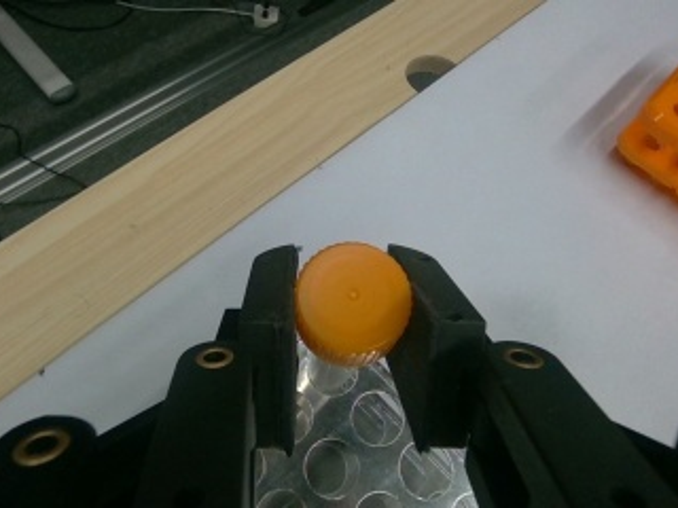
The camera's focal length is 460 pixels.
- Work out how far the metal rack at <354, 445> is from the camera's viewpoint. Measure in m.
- 0.163m or so.
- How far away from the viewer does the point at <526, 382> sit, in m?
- 0.067m or so.
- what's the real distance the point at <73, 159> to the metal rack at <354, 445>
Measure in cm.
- roughly 112.2cm
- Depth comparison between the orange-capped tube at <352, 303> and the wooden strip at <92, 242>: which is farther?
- I think the wooden strip.
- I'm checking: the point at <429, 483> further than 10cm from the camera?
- yes
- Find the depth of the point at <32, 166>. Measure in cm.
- Roughly 101.7cm from the viewpoint.
